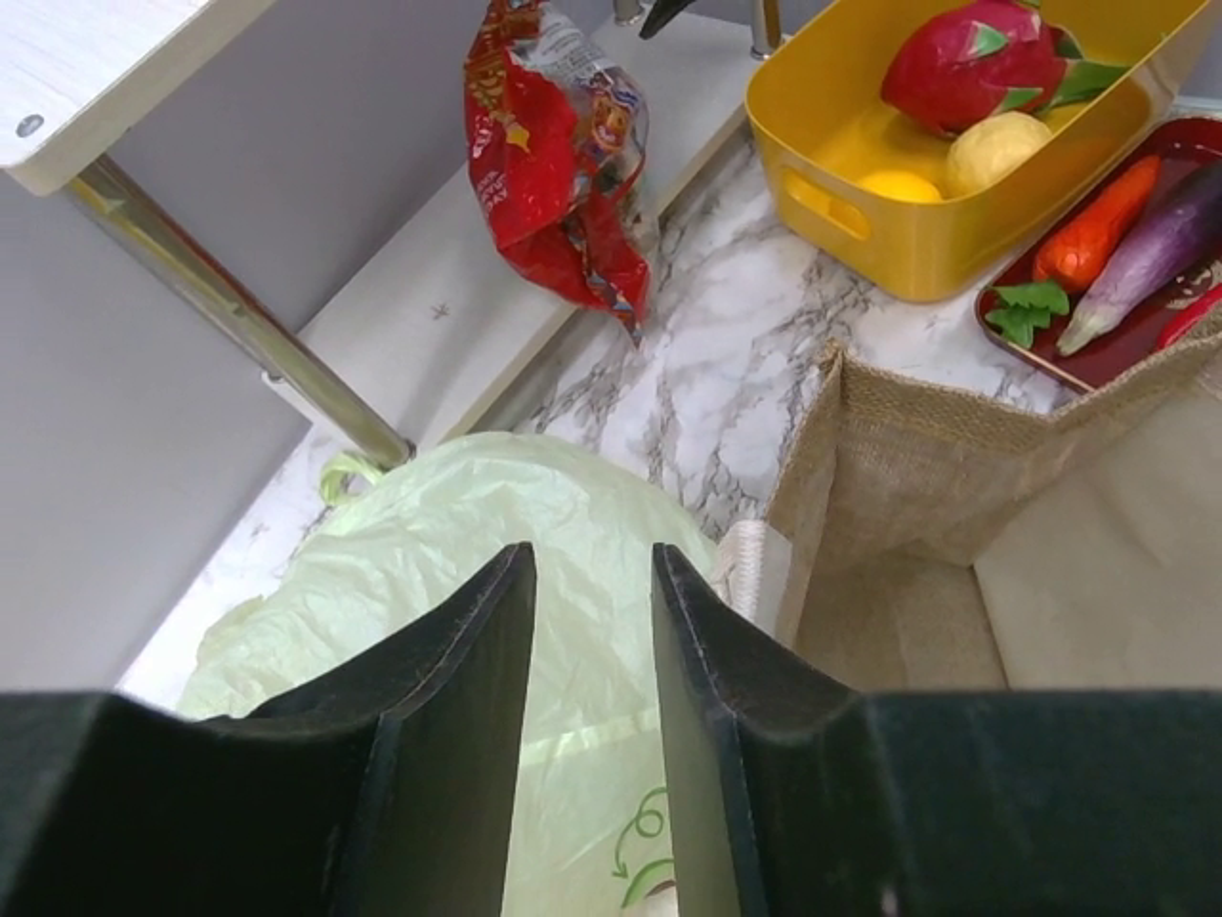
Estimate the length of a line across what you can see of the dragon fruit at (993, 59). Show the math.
Physical size ≈ 14.1 cm
Opposite edges: (882, 88), (1071, 40)
Size in pixels = √((1071 - 882)² + (88 - 40)²) = 195 px
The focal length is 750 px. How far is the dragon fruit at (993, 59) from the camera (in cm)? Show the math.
Distance from the camera = focal length × physical size / size in pixels = 750 × 14.1 / 195 = 54.2 cm
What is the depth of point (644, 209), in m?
0.571
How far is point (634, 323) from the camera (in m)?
0.554
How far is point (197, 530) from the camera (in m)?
0.623
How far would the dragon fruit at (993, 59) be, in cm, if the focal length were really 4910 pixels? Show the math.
Distance from the camera = focal length × physical size / size in pixels = 4910 × 14.1 / 195 = 355.0 cm
